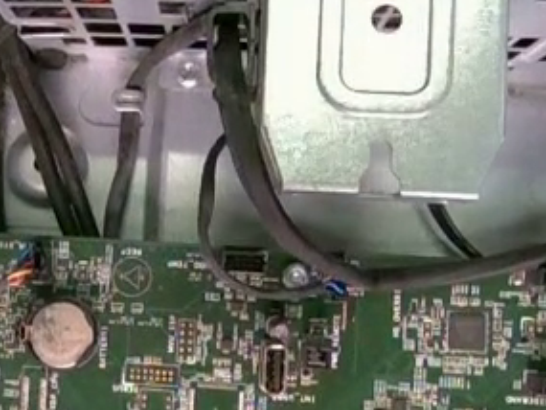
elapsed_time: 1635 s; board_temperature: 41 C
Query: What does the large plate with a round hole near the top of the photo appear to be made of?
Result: Bare, silvery sheet metal
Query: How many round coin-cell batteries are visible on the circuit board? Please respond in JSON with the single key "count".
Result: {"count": 1}
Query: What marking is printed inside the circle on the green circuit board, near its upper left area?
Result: A triangle is printed inside the circle.
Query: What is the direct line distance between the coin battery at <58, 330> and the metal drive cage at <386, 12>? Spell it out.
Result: thirteen centimetres
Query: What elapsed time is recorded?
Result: 1635 s
